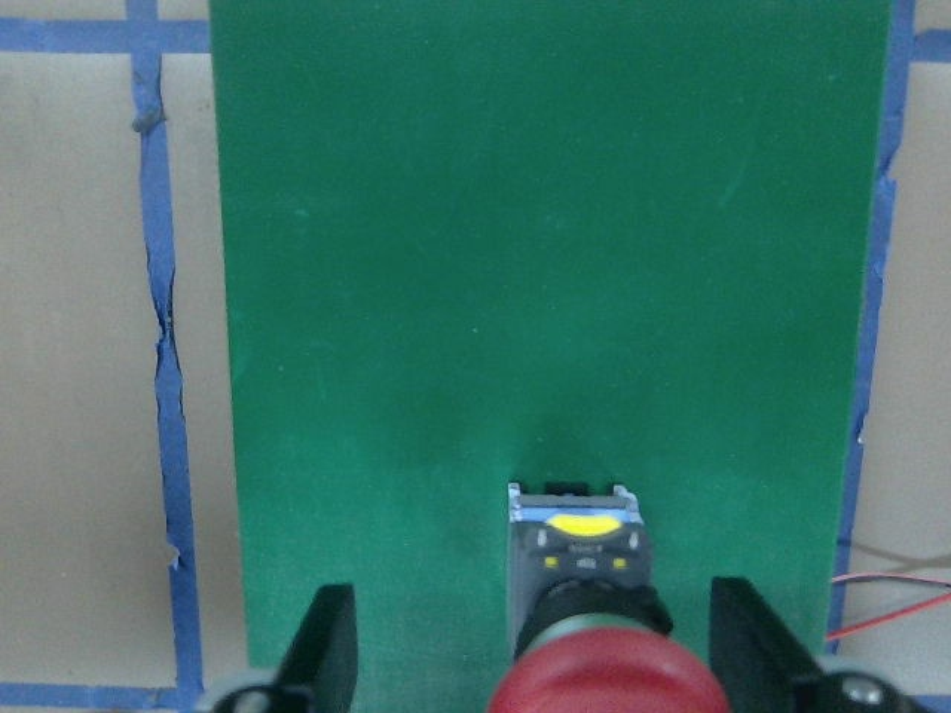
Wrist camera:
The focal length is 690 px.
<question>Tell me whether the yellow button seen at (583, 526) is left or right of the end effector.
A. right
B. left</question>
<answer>A. right</answer>
